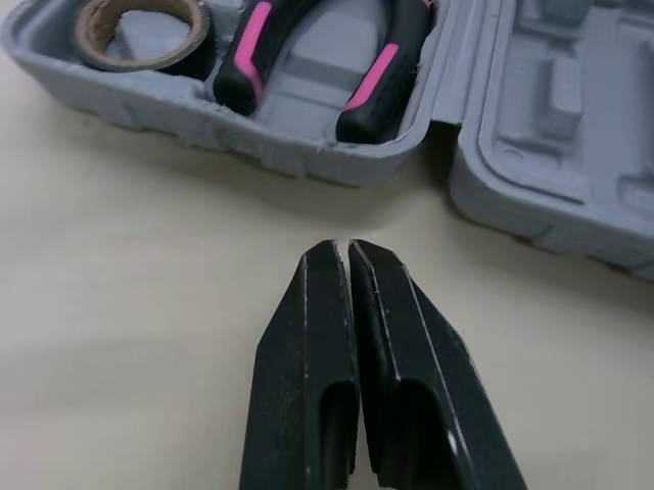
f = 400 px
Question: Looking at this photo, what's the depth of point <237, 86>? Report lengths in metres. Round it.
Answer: 0.11

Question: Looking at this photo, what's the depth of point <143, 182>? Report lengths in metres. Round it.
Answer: 0.12

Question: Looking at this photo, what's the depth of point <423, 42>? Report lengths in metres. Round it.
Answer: 0.12

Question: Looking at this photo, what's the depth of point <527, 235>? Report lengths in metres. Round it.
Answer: 0.11

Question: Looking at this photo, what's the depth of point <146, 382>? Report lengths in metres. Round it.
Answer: 0.10

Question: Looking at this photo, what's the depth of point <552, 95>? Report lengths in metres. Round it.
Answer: 0.11

